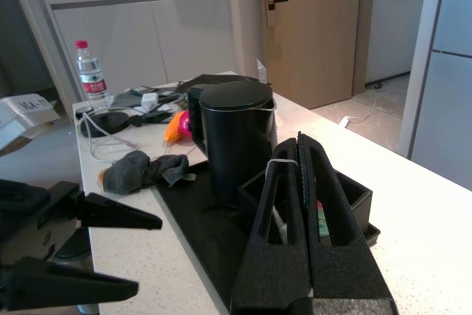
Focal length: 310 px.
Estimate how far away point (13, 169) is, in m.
2.425
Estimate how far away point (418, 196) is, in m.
0.535
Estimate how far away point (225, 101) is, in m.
0.471
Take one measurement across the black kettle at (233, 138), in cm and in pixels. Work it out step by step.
Actual size ≈ 21.2 cm
Edge pixels: (230, 81), (238, 205)
Size in the image = √((238 - 230)² + (205 - 81)²) = 124 px
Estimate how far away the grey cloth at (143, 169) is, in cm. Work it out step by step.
Actual size ≈ 16.3 cm
Edge pixels: (102, 178), (188, 161)
Size in the image = √((188 - 102)² + (178 - 161)²) = 88 px
Distance from the camera = focal length × actual size / size in the image = 310 × 16.3 / 88 = 57.4 cm
